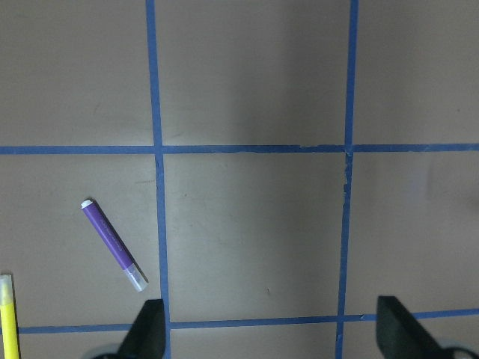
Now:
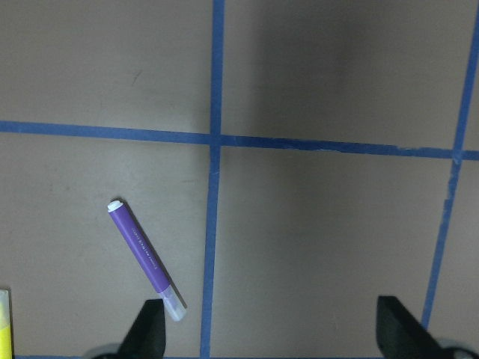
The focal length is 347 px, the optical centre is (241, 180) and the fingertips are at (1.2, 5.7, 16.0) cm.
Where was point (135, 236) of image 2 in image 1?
[103, 226]
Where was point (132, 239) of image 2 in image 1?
[101, 229]
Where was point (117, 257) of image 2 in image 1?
[91, 244]
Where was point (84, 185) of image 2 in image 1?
[63, 189]
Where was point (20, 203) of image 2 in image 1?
[17, 206]
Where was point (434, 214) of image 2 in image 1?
[337, 196]
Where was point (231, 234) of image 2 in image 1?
[178, 221]
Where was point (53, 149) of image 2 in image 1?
[39, 165]
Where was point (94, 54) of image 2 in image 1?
[65, 93]
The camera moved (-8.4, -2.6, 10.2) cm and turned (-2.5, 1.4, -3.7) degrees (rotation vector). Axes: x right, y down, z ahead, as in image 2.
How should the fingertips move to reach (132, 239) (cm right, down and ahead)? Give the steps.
Match in image 1: (101, 229)
Lens distortion: small
Without the rotation = (101, 229) rotated by (2.5, -1.4, 3.7) degrees = (89, 205)
Parallax in x = 89 − 132 = -43 px
Pixels from centre = 89 − 241 = -152 px
Depth = (focal length × move right − pixels from centre × move ahead) ÷ parallax = (347 × (-8.4) − (-152) × 10.2) ÷ (-43) = (-2914.8 − (-1550.4)) ÷ (-43) = -1364.4 ÷ (-43) = 31.7 cm
Right of the camera = (x − centre x) × depth ÷ focal length = (132 − 241) × 31.7 ÷ 347 = -10.0 cm
Down from the camera = (y − centre y) × depth ÷ focal length = (239 − 180) × 31.7 ÷ 347 = 5.4 cm
Offset = (right, down, depth) − fingertips = (-10.0, 5.4, 31.7) − (1.2, 5.7, 16.0) = (-11.2, -0.3, 15.7) cm
Between the fingers? no
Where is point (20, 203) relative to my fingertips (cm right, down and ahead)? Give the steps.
Match in image 1: (17, 206)
Lens distortion: small
Without the rotation = (17, 206) rotated by (2.5, -1.4, 3.7) degrees = (4, 176)
Parallax in y = 176 − 203 = -27 px
Pixels from centre = 176 − 180 = -4 px
Depth = (focal length × move down − pixels from centre × move ahead) ÷ parallax = (347 × (-2.6) − (-4) × 10.2) ÷ (-27) = (-902.2 − (-40.8)) ÷ (-27) = -861.4 ÷ (-27) = 31.9 cm
Right of the camera = (x − centre x) × depth ÷ focal length = (20 − 241) × 31.9 ÷ 347 = -20.3 cm
Down from the camera = (y − centre y) × depth ÷ focal length = (203 − 180) × 31.9 ÷ 347 = 2.1 cm
Offset = (right, down, depth) − fingertips = (-20.3, 2.1, 31.9) − (1.2, 5.7, 16.0) = (-21.5, -3.6, 15.9) cm
Between the fingers? no
